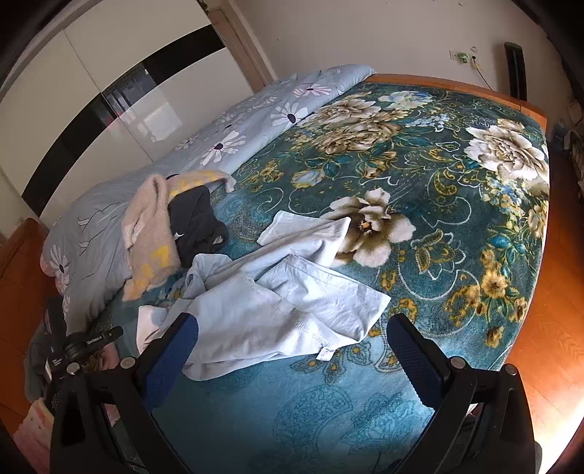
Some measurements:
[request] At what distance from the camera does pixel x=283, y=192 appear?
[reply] Depth: 48.9 centimetres.
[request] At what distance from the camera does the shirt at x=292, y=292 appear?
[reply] Depth: 31.1 centimetres.
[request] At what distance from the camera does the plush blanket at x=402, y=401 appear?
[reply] Depth: 17.9 centimetres.
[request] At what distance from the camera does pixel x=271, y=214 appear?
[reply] Depth: 46.0 centimetres.
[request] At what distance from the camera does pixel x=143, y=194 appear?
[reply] Depth: 42.3 centimetres.
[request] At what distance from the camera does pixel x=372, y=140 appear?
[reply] Depth: 47.0 centimetres.
